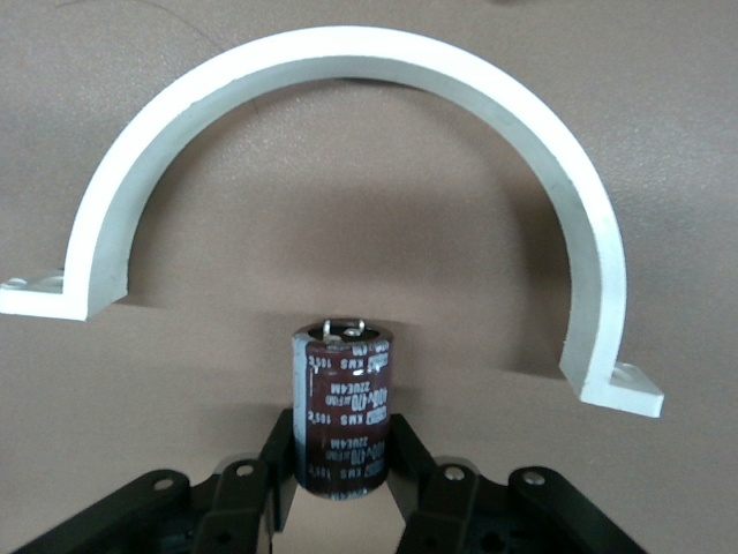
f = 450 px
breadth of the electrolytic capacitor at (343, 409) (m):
0.027
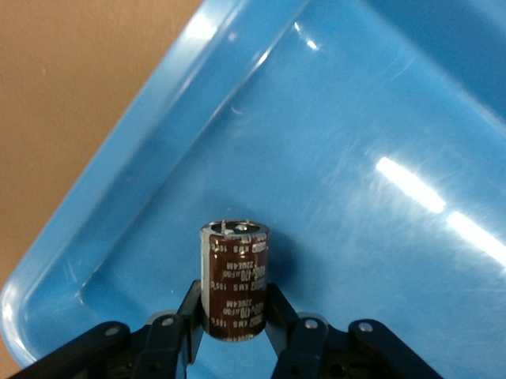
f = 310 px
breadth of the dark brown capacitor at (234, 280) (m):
0.028
